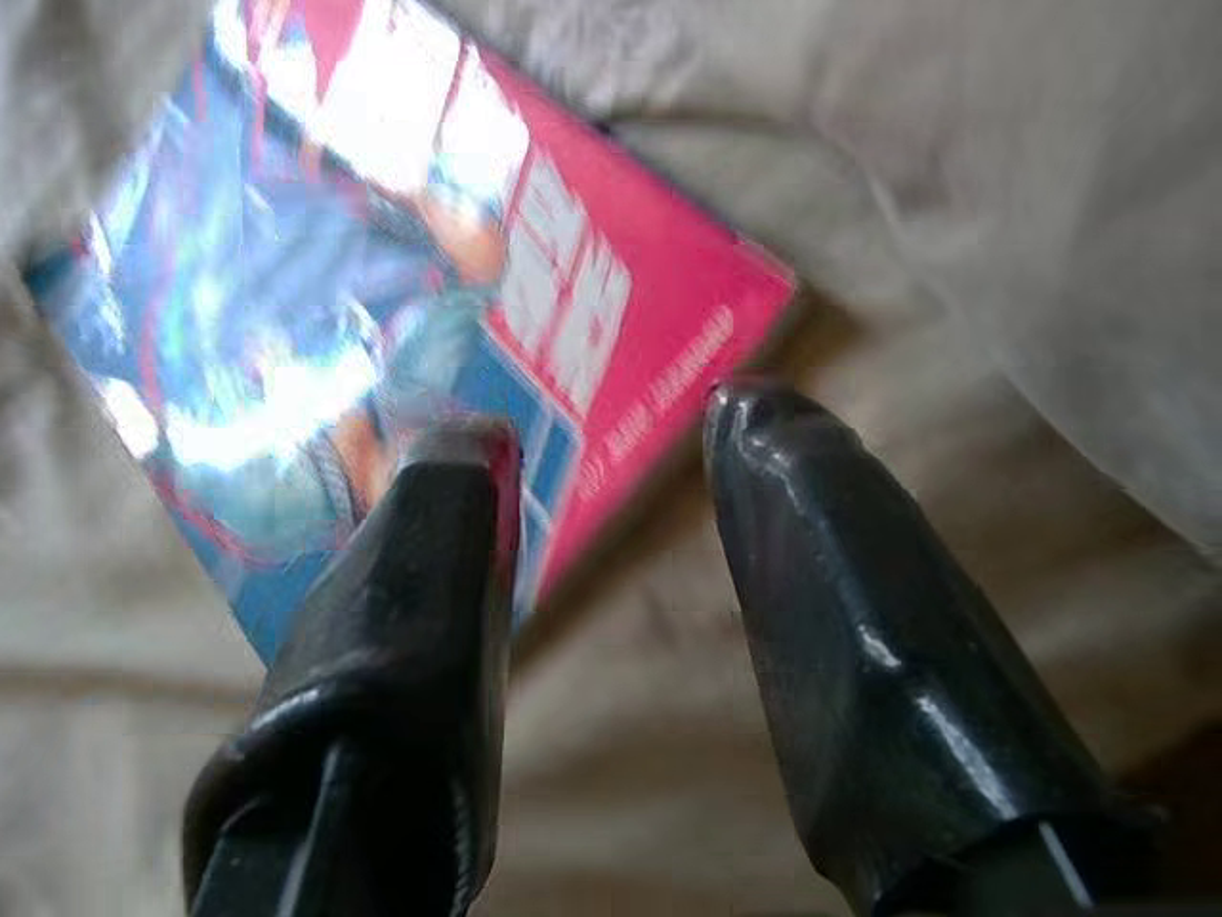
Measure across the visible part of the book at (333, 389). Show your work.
Physical size: about 15.3 cm
Endpoints: (204, 566), (547, 98)
Size in pixels = sqrt((547 - 204)^2 + (566 - 98)^2) = 580 px
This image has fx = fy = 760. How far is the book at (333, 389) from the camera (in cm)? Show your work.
Depth = focal length * physical size / size in pixels = 760 * 15.3 / 580 = 20.0 cm
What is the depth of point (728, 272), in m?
0.15
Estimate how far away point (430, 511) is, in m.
0.07
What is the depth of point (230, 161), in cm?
23.3
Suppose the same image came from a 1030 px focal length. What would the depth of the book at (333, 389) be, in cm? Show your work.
Depth = focal length * physical size / size in pixels = 1030 * 15.3 / 580 = 27.2 cm
